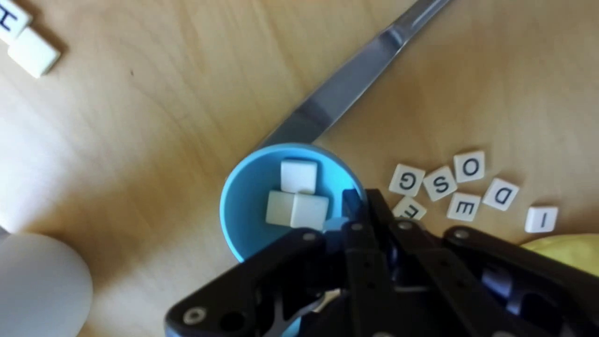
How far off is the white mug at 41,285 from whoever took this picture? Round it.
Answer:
19 cm
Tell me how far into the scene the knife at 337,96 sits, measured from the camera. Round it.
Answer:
20 cm
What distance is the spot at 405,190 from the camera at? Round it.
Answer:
22 cm
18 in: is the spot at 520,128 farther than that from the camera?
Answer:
no
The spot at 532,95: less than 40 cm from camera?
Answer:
yes
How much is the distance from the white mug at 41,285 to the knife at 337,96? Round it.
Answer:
19 cm
